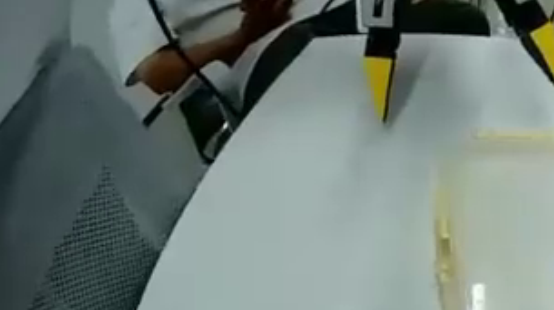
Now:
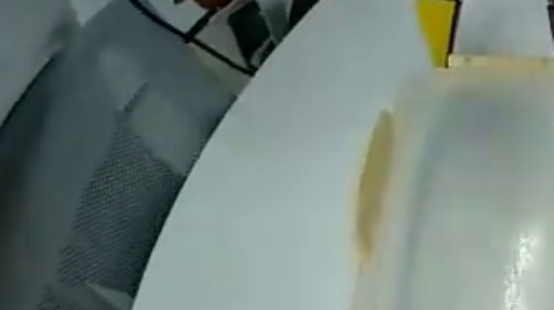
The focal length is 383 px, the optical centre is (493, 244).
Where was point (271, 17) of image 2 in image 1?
[225, 100]
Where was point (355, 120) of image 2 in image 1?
[343, 204]
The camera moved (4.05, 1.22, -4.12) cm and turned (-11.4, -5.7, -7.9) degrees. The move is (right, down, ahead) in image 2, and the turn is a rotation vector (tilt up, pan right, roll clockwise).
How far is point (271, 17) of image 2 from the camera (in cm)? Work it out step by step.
Match in image 1: (225, 100)
Lens distortion: too large to triangulate
Depth by eye ≈ 56.0 cm
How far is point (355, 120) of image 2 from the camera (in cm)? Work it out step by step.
Match in image 1: (343, 204)
Lens distortion: too large to triangulate
Depth by eye ≈ 27.1 cm
